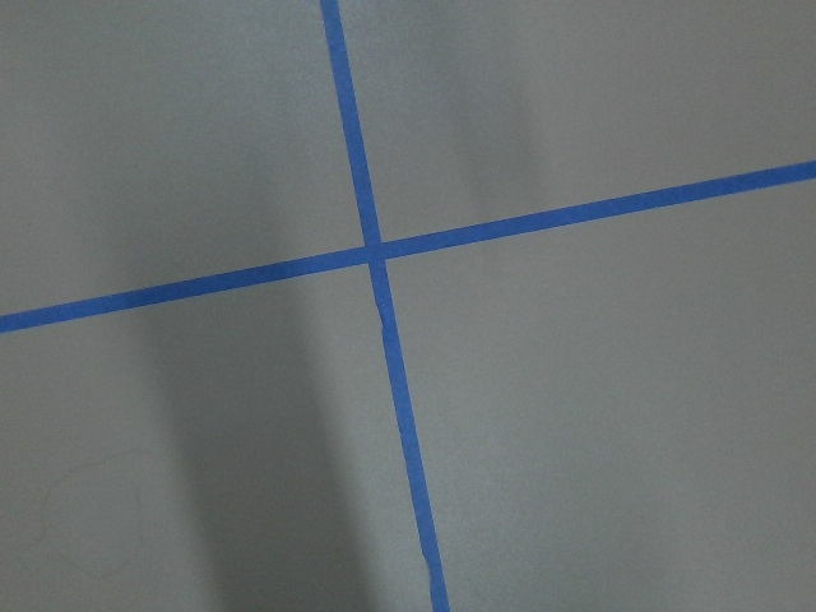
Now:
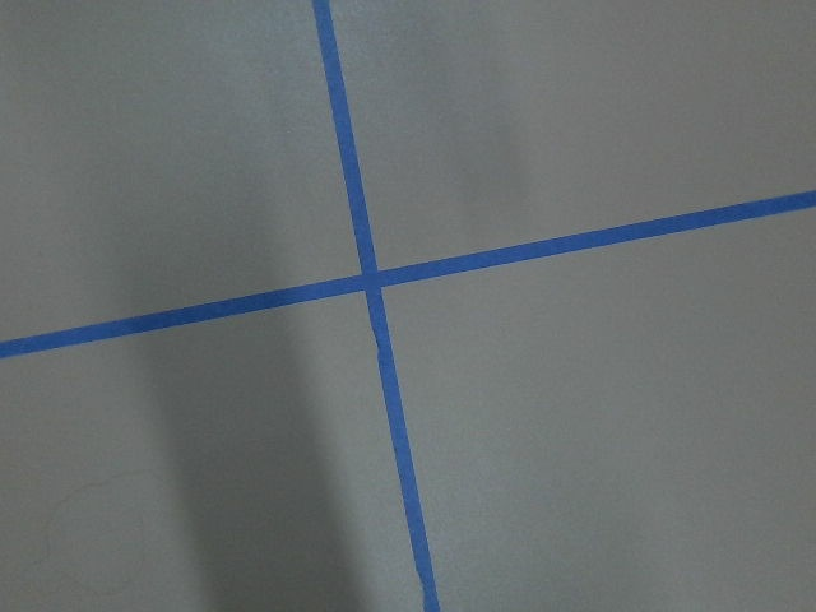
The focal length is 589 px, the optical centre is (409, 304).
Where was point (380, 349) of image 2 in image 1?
[385, 325]
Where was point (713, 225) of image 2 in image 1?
[737, 193]
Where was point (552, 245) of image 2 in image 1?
[565, 215]
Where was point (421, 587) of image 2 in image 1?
[427, 570]
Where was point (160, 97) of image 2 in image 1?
[156, 63]
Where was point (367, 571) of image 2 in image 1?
[372, 553]
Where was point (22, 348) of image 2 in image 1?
[19, 323]
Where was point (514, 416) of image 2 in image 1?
[524, 394]
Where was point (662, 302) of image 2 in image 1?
[681, 275]
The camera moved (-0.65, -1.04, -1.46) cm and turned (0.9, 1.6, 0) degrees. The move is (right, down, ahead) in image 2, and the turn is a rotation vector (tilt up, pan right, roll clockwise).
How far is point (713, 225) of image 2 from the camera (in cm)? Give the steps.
Same point in image 1: (737, 193)
Lens distortion: small
Corrected for the turn = (737, 193) rotated by (-0.9, -1.6, 0) degrees = (715, 204)
Disparity in y = 204 − 225 = -21 px
Pixels from centre = 204 − 304 = -100 px
Depth = (focal length × move down − pixels from centre × move ahead) ÷ disparity = (589 × (-1.04) − (-100) × (-1.46)) ÷ (-21) = (-612.56 − 146) ÷ (-21) = -758.56 ÷ (-21) = 36.1 cm
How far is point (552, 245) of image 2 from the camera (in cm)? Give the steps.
Same point in image 1: (565, 215)
Lens distortion: small
Corrected for the turn = (565, 215) rotated by (-0.9, -1.6, 0) degrees = (547, 225)
Disparity in y = 225 − 245 = -20 px
Pixels from centre = 225 − 304 = -79 px
Depth = (focal length × move down − pixels from centre × move ahead) ÷ disparity = (589 × (-1.04) − (-79) × (-1.46)) ÷ (-20) = (-612.56 − 115.34) ÷ (-20) = -727.9 ÷ (-20) = 36.4 cm
